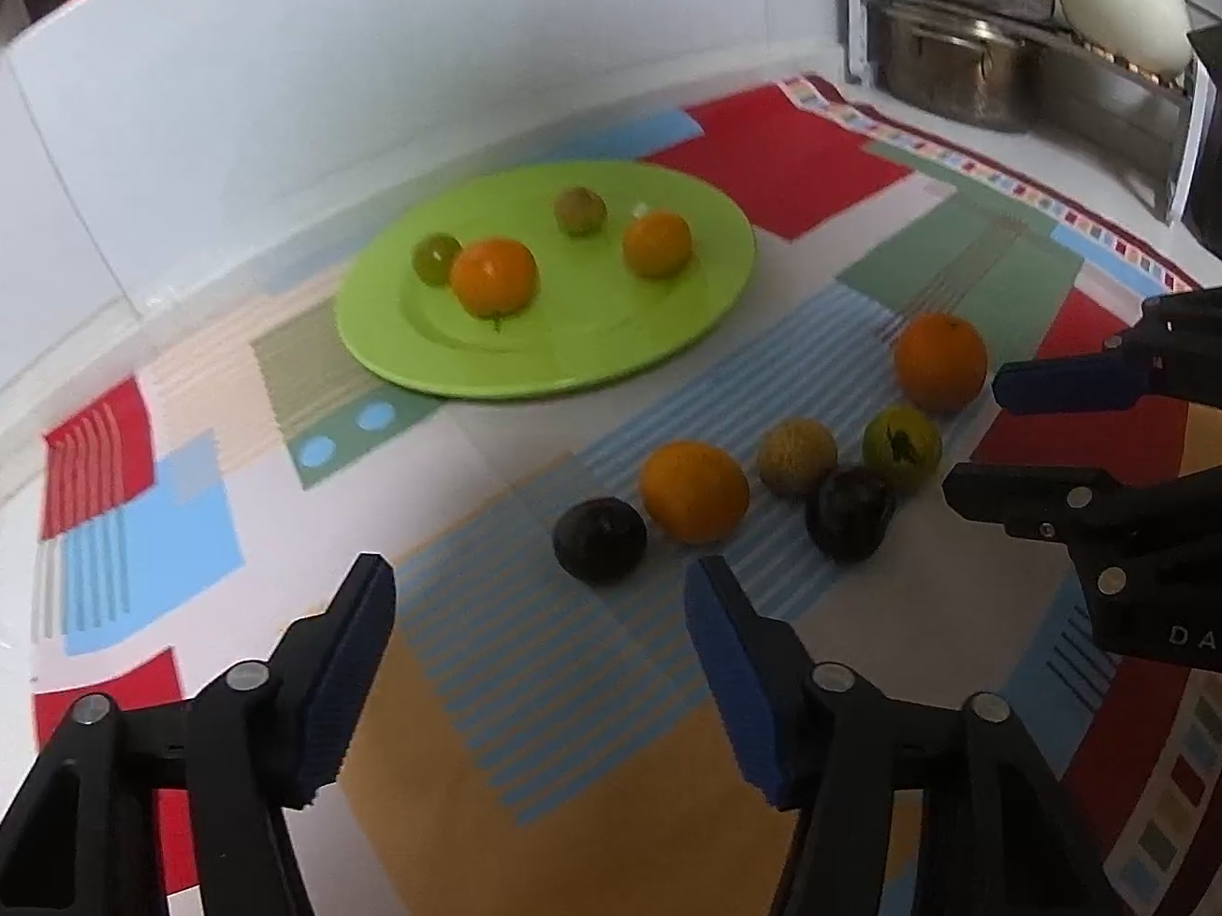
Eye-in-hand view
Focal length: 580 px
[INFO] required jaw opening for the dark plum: 3cm.
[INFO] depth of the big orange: 17cm.
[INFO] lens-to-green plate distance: 26cm.
